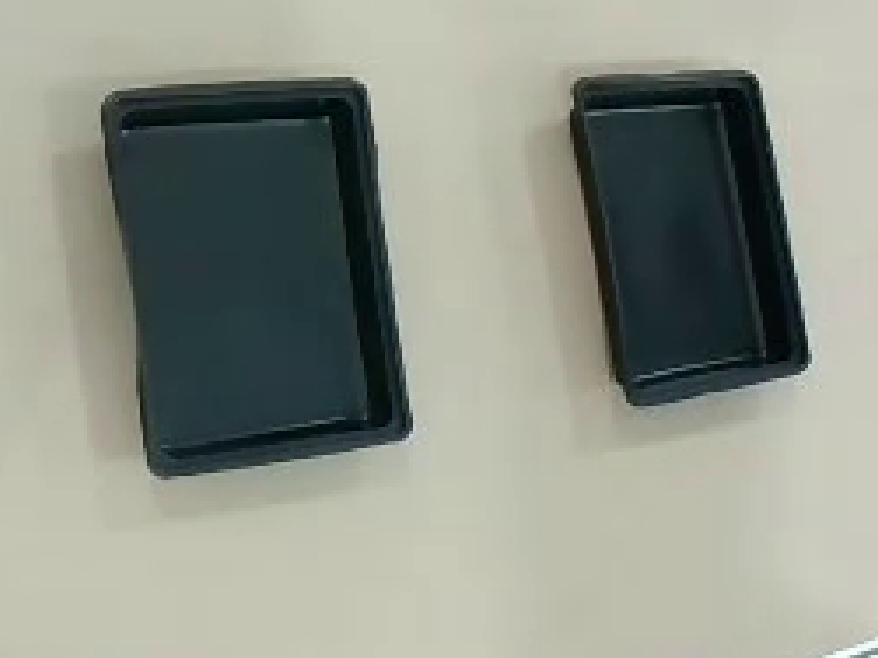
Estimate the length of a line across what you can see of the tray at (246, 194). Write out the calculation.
True size ≈ 13.2 cm
Edge pixels: (130, 286), (387, 252)
Size in pixels = √((387 − 130)² + (286 − 252)²) = 259 px
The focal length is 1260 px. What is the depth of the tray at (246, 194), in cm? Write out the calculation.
Distance from the camera = focal length × true size / size in pixels = 1260 × 13.2 / 259 = 64.2 cm
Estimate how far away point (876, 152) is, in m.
0.813
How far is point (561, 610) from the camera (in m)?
0.712
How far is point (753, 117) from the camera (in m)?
0.741
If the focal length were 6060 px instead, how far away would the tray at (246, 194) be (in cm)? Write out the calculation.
Distance from the camera = focal length × true size / size in pixels = 6060 × 13.2 / 259 = 308.8 cm
